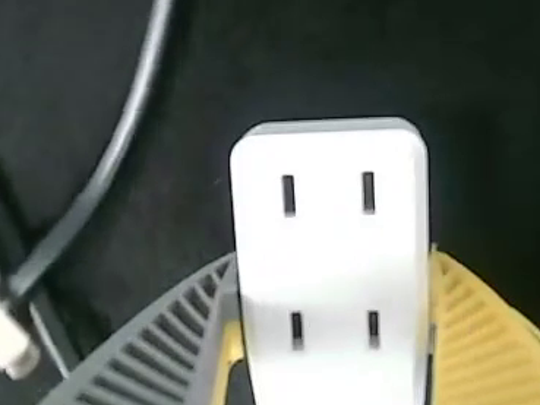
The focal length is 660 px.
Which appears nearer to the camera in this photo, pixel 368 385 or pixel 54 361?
pixel 368 385

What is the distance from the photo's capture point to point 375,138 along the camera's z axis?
9.7cm

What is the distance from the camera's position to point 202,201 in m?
0.127

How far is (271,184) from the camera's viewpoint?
10.2 cm

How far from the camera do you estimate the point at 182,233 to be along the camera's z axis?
13.0 cm

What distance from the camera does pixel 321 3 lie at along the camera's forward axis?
0.112 m

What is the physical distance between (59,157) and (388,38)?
2.59 inches

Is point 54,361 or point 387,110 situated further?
point 54,361

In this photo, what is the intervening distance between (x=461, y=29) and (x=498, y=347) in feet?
0.170

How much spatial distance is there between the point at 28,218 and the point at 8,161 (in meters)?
0.012

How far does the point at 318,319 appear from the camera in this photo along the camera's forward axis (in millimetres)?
110

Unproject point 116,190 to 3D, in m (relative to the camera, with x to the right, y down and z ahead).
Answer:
(-0.029, -0.002, 0.129)

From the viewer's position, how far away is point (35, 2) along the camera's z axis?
0.121 m

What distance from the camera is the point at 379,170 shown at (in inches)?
3.90

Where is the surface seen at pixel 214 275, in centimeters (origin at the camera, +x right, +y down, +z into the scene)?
(-1.0, 1.3, 11.7)

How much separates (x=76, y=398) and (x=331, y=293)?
40 millimetres

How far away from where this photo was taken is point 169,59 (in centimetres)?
12.0

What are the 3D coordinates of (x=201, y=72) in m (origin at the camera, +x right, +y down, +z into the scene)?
(-0.012, -0.023, 0.120)

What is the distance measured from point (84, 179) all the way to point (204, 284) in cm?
3.4

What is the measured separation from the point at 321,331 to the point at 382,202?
0.025 meters
